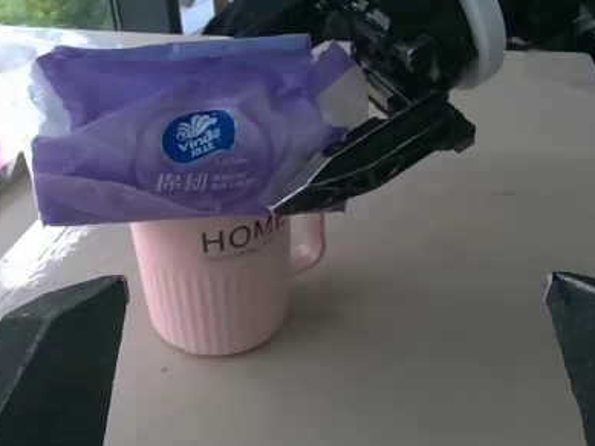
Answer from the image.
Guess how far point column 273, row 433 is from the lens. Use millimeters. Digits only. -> 258
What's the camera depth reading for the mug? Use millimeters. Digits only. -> 274
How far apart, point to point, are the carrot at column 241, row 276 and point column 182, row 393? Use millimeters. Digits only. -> no carrot visible
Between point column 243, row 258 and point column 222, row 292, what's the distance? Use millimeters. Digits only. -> 20
